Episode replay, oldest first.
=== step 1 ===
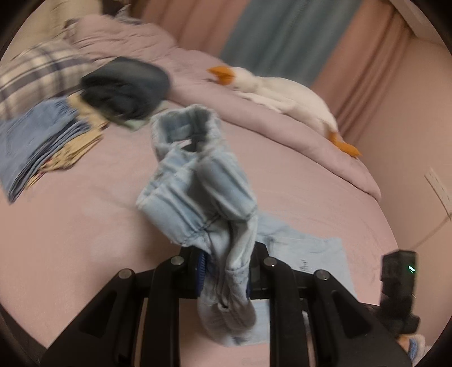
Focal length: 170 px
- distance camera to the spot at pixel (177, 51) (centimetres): 78.8
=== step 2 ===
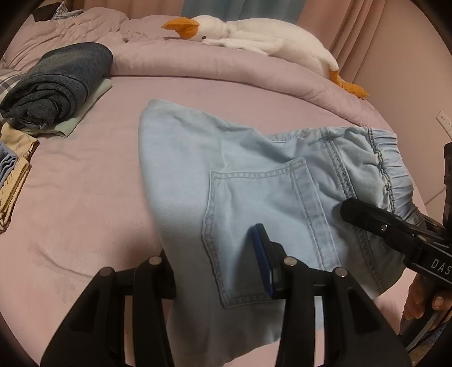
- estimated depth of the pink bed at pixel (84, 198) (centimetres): 13.8
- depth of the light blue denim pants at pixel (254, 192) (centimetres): 13.6
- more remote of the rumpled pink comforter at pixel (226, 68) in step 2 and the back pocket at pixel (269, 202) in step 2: rumpled pink comforter
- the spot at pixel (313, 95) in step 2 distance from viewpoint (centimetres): 40.0
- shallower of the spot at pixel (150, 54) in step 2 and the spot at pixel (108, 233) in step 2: spot at pixel (108, 233) in step 2
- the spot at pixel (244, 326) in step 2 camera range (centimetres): 8.1
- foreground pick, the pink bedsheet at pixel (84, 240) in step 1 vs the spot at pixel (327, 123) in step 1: pink bedsheet at pixel (84, 240) in step 1
